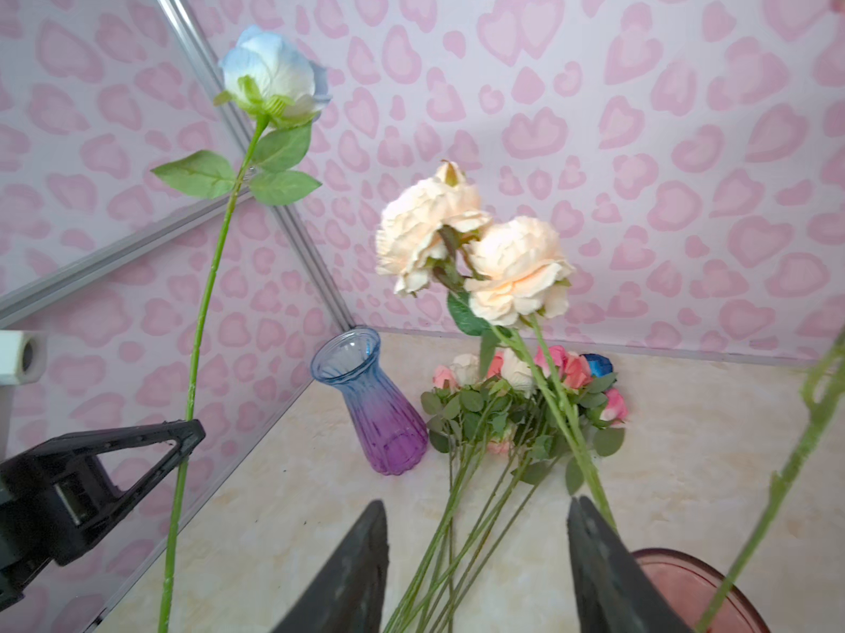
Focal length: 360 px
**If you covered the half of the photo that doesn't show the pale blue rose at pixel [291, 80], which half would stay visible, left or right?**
Left.

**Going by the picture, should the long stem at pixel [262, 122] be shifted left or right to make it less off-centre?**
Right.

